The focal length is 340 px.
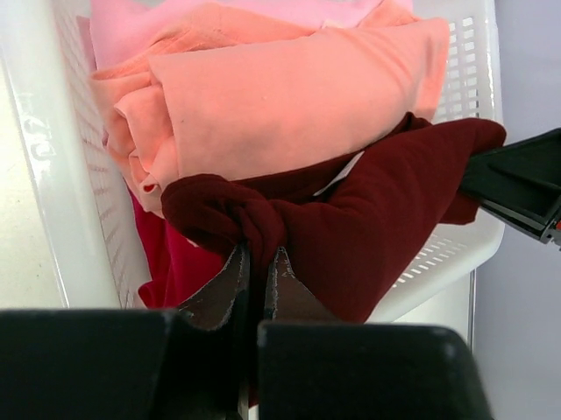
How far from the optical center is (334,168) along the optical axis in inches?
8.79

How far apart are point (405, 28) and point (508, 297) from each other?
0.463 m

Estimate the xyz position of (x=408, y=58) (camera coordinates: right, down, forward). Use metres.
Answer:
(0.098, -0.117, 0.258)

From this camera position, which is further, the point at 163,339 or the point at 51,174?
the point at 51,174

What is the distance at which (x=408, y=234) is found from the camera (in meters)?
0.198

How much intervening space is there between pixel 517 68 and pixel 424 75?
12.08 inches

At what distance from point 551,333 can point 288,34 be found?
548mm

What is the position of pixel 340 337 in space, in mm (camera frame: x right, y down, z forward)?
(6, 12, 32)

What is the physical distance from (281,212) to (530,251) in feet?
1.680

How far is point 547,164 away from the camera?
21.7 centimetres

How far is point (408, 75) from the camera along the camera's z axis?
0.842ft

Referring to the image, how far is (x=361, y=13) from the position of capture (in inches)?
11.08

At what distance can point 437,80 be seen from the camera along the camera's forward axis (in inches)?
11.48

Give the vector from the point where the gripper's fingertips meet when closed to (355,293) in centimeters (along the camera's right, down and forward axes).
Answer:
(4.4, 2.3, 2.2)

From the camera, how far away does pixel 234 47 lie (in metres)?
0.195

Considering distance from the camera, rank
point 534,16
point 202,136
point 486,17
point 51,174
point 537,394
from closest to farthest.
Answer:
point 51,174
point 202,136
point 486,17
point 534,16
point 537,394

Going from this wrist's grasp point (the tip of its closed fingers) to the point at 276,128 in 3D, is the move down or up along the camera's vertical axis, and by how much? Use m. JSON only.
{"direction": "up", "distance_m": 0.066}

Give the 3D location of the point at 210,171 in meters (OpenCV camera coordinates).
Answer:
(-0.037, -0.022, 0.184)

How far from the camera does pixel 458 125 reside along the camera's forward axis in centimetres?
24.2

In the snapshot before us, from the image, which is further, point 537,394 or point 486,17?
point 537,394

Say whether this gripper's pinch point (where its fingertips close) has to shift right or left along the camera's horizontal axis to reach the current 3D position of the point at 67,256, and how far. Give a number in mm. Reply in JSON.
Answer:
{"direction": "left", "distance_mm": 77}

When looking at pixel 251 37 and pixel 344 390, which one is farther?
pixel 251 37

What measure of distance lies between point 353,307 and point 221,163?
4.02 inches

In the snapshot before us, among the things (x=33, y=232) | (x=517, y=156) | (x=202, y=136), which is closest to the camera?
(x=202, y=136)

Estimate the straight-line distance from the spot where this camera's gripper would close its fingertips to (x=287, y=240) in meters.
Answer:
0.011

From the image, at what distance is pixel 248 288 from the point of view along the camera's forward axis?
9.6 centimetres

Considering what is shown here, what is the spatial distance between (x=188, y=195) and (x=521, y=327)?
1.911ft
